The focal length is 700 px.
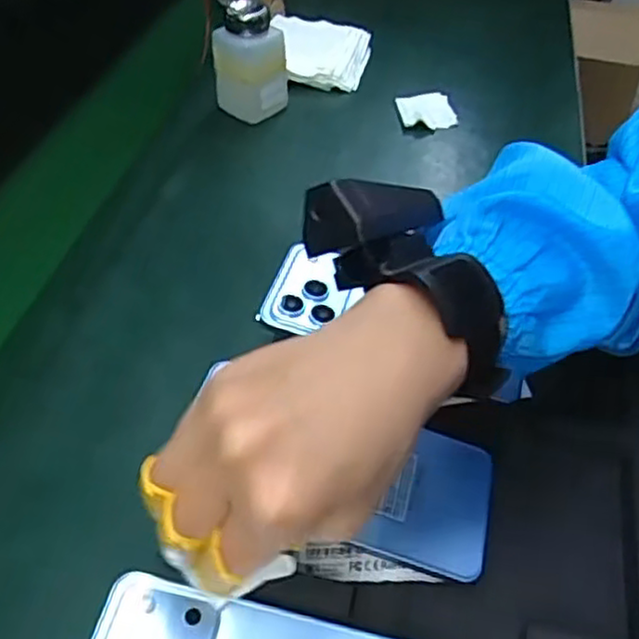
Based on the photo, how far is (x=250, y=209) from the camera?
1.907 feet

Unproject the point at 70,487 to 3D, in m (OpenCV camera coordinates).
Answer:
(-0.139, 0.093, 0.407)

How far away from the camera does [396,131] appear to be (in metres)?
0.644

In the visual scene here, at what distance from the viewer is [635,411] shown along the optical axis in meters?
0.377

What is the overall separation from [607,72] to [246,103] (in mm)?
1129

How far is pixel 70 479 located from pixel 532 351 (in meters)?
0.267

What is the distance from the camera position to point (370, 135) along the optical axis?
25.20 inches

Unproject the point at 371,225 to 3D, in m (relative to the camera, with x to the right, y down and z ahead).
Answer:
(0.021, -0.039, 0.287)

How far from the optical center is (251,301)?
0.511 m

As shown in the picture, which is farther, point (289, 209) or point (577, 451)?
point (289, 209)

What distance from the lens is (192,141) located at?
656 mm

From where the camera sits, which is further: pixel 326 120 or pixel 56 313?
pixel 326 120

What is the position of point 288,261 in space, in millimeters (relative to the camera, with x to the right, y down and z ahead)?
(-19, -36, 431)

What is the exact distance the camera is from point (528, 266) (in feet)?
0.995

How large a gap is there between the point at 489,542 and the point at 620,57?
140.0 centimetres

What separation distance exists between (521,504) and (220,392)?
19.3 cm

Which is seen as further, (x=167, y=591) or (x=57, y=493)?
(x=57, y=493)

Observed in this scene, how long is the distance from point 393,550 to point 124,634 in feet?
0.414

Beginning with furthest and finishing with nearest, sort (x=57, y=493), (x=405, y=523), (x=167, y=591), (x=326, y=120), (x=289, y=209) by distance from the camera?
(x=326, y=120), (x=289, y=209), (x=57, y=493), (x=405, y=523), (x=167, y=591)

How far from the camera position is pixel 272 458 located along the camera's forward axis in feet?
0.793

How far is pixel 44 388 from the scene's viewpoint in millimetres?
448

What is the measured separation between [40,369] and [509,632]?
1.029ft

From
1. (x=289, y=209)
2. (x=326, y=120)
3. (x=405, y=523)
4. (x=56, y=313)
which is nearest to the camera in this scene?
(x=405, y=523)
